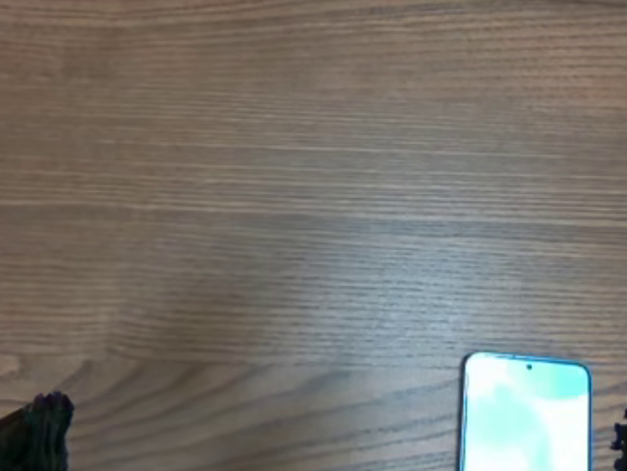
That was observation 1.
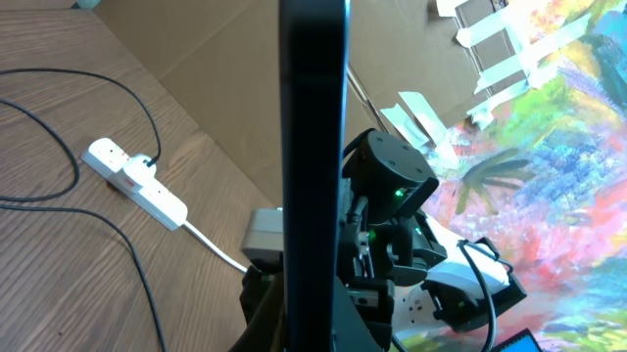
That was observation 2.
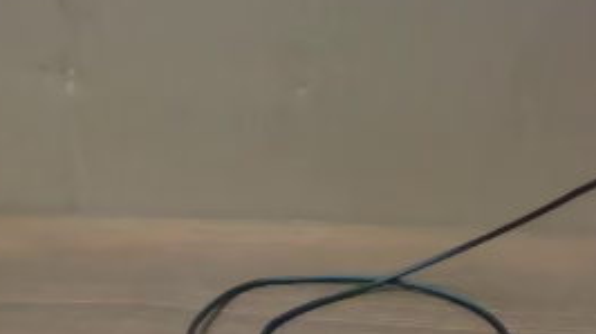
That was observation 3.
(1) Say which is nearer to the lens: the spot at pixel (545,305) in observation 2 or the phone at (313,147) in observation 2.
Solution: The phone at (313,147) in observation 2.
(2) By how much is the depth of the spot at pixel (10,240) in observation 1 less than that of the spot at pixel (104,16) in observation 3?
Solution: 219 millimetres.
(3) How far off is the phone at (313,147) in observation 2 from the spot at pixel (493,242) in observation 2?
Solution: ~1320 millimetres.
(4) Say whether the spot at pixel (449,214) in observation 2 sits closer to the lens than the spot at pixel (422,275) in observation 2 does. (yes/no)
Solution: No.
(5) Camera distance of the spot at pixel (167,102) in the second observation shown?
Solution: ~839 millimetres.
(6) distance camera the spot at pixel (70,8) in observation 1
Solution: ~389 millimetres.
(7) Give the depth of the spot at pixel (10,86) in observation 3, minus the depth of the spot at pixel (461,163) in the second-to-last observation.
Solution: -426 millimetres.
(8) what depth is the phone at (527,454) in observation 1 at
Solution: ~325 millimetres.
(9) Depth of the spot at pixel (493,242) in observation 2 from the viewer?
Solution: ~1168 millimetres.
